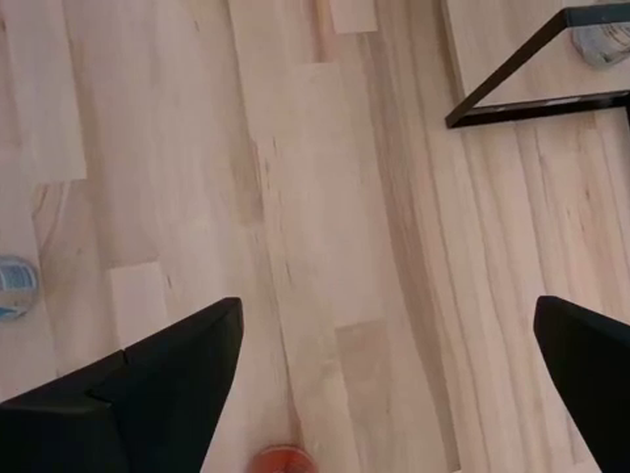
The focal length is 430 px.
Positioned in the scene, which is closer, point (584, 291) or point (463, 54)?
point (463, 54)

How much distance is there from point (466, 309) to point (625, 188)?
8.52 inches

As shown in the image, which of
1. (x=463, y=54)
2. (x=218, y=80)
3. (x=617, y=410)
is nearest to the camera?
(x=617, y=410)

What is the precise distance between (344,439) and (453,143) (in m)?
0.292

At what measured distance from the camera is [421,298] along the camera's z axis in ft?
1.278

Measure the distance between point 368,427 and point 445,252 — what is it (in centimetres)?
17.4

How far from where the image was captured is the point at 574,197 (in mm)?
408

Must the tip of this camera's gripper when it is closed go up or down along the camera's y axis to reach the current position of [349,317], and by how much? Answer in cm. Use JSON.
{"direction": "down", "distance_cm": 5.4}

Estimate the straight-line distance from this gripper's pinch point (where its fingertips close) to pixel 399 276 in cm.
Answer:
28.8

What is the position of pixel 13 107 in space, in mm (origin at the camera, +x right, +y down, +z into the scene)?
(-250, -108, 376)

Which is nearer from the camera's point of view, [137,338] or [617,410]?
[617,410]

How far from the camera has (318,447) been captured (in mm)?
374

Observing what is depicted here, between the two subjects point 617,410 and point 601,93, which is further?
point 601,93

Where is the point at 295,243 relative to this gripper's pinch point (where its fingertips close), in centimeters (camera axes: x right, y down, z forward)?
(-3.7, -1.2, 27.7)

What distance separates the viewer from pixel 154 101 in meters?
0.385

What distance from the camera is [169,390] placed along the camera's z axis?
75 mm

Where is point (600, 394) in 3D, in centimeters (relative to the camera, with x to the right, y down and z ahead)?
(5.5, 3.1, 7.7)

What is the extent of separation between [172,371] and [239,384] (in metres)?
0.317

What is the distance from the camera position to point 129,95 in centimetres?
38.4

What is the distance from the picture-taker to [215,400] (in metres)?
0.092

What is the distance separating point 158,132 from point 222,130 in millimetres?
54

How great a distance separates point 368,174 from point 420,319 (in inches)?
5.66

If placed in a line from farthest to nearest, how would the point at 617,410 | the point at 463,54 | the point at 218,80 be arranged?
the point at 218,80, the point at 463,54, the point at 617,410

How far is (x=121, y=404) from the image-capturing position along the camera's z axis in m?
0.063

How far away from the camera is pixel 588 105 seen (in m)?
0.411

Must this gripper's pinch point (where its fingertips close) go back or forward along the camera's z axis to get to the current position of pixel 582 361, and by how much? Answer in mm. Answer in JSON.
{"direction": "back", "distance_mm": 25}

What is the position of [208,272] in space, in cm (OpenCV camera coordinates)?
(-9.1, 3.1, 37.8)
